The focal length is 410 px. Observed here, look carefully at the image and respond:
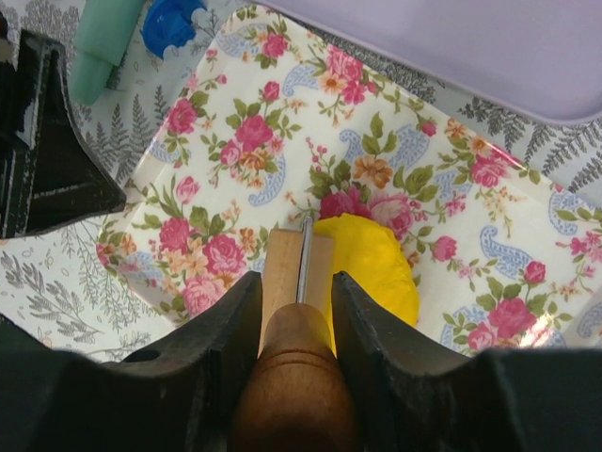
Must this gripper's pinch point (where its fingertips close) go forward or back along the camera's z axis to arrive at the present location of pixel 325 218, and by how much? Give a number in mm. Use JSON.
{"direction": "forward", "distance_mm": 114}

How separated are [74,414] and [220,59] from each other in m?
0.284

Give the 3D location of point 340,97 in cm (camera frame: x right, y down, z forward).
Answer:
(2.6, -8.5, 26.9)

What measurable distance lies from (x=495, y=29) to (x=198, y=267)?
248 millimetres

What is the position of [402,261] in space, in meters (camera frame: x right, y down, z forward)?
(0.061, 0.021, 0.244)

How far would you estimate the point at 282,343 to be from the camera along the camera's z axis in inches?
4.05

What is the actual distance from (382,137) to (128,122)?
7.43 inches

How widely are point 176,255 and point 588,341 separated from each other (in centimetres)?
26.5

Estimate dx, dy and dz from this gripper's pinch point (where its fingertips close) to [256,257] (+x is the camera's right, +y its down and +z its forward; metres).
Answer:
(-0.029, 0.002, 0.131)

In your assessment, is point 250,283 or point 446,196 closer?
point 250,283

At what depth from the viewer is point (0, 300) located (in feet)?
1.091

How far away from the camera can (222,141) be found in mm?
286

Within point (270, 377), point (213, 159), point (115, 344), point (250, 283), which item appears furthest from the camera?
point (115, 344)

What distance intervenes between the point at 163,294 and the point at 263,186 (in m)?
0.108

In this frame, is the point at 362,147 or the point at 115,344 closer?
the point at 362,147

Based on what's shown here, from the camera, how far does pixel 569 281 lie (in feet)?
0.789

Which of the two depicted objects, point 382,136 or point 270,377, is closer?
point 270,377

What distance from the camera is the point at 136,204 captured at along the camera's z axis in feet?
0.977

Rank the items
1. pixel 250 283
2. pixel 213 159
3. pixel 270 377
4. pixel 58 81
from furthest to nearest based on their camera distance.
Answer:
pixel 213 159 → pixel 58 81 → pixel 250 283 → pixel 270 377

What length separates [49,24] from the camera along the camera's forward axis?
12.65 inches

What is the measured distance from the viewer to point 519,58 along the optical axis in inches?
9.67

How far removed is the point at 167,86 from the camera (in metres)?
0.299

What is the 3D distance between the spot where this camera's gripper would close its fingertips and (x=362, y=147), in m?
0.143

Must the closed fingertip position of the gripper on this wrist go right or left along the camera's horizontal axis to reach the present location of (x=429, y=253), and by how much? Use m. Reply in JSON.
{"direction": "right", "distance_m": 0.082}

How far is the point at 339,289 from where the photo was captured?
0.122 metres

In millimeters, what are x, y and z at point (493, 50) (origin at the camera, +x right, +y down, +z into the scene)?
(118, -108, 249)

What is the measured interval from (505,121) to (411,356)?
224 millimetres
